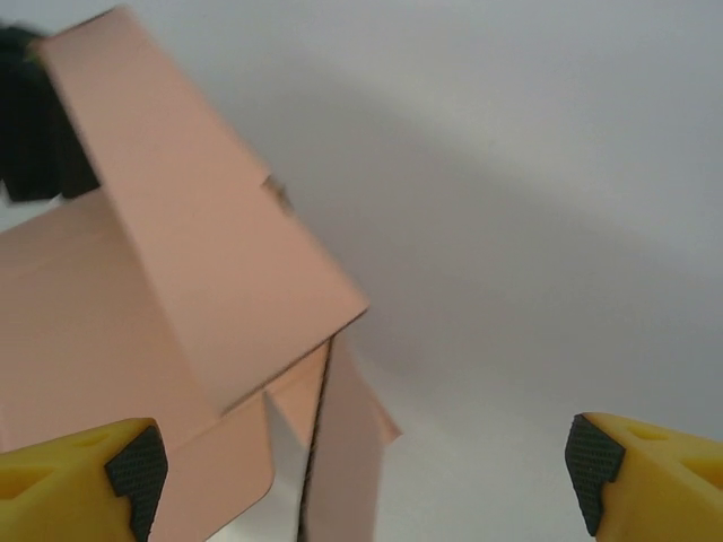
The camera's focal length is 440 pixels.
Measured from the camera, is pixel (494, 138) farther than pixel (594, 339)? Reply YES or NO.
YES
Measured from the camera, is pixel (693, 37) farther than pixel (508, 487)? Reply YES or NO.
YES
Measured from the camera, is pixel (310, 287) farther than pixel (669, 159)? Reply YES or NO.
NO
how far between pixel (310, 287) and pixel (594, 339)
about 7.0 in
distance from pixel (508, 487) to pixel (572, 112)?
about 8.9 in
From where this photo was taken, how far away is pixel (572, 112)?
about 11.1 in
